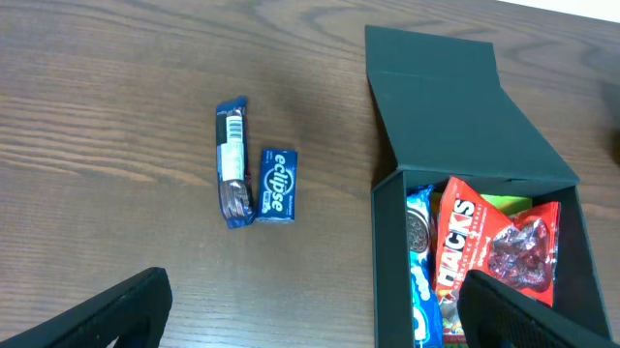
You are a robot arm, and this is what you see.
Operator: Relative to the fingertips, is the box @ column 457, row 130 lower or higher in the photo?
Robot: The box @ column 457, row 130 is higher in the photo.
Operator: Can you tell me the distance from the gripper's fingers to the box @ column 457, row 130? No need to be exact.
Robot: 32 centimeters away.
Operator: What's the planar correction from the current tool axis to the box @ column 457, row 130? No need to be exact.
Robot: The gripper should go 16 centimeters to the right and 4 centimeters down.
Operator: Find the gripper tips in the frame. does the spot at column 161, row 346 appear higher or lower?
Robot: In the frame, the spot at column 161, row 346 appears lower than the gripper tips.
